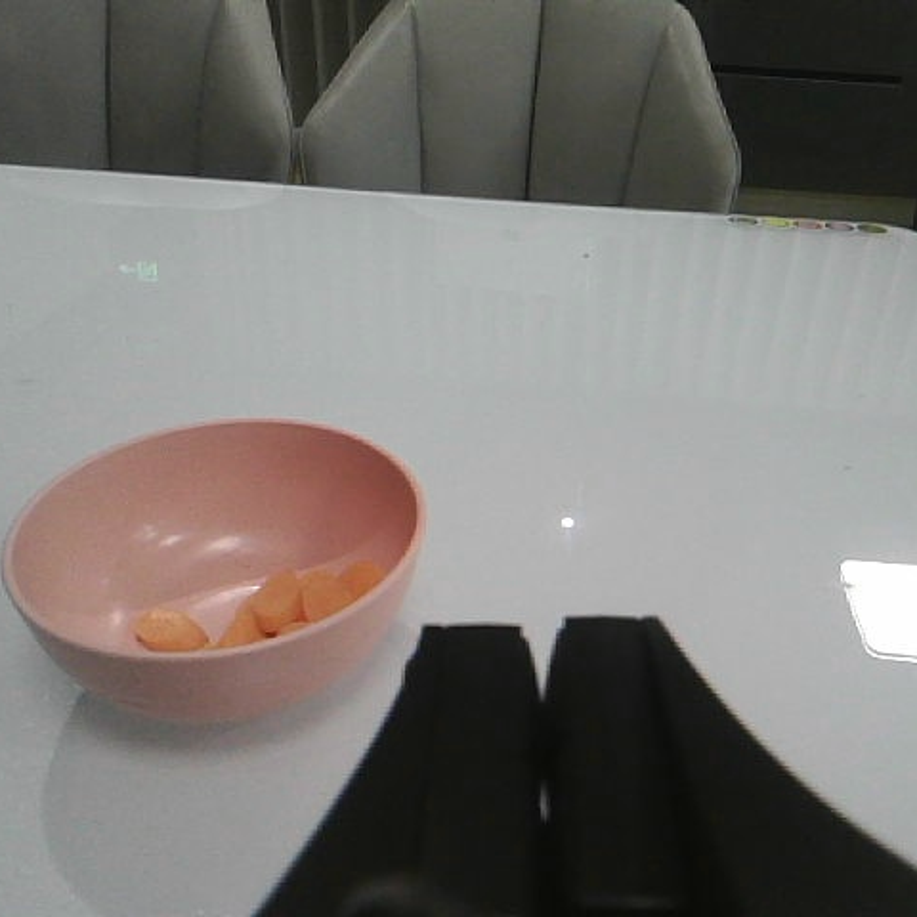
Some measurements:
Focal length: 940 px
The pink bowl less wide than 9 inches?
Yes
